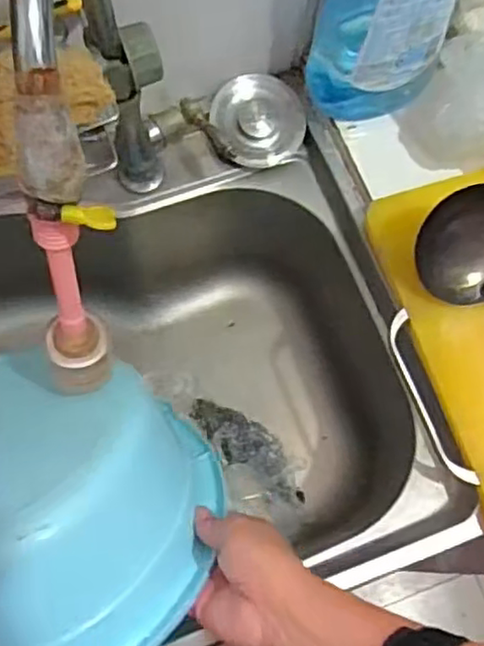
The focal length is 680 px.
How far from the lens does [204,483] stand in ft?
1.74

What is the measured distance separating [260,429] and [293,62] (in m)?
0.35

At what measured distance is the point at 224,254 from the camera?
2.438 feet

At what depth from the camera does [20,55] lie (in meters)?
0.28

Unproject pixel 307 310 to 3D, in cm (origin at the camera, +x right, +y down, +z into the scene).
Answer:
(6.7, -1.3, 69.6)

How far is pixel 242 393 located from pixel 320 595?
1.056 ft

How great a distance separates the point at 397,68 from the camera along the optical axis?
54.5 cm

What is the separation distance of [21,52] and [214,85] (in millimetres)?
332

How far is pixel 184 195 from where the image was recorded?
2.000ft

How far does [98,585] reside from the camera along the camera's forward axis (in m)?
0.43

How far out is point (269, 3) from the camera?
541 millimetres

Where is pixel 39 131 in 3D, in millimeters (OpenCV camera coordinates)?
(-86, -82, 287)

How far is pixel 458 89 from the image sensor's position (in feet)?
1.70

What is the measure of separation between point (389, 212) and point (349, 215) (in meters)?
0.05

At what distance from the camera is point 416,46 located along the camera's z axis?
53.4cm

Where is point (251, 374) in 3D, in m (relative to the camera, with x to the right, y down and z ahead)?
(0.010, 0.054, 0.722)

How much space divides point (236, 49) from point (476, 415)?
352 millimetres

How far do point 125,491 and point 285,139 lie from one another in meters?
0.34
